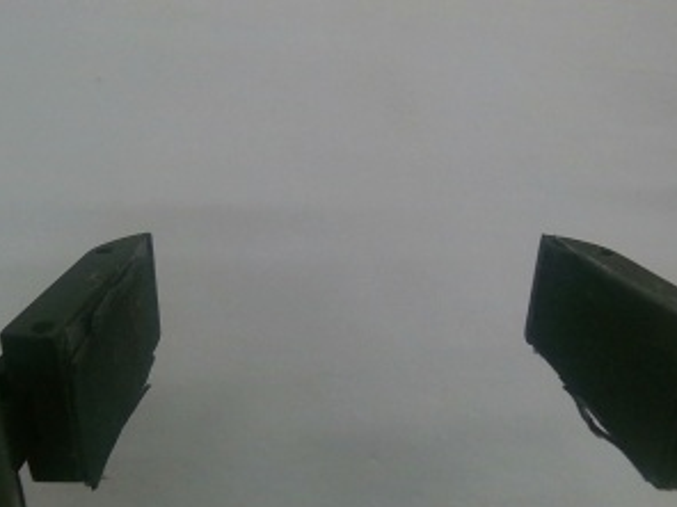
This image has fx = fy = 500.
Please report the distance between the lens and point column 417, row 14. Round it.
27 cm
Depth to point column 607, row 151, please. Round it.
23 cm
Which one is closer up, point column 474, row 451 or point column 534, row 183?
point column 474, row 451
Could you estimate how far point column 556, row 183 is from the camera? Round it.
21 cm
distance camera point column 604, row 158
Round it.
22 cm
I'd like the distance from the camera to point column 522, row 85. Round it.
25 cm
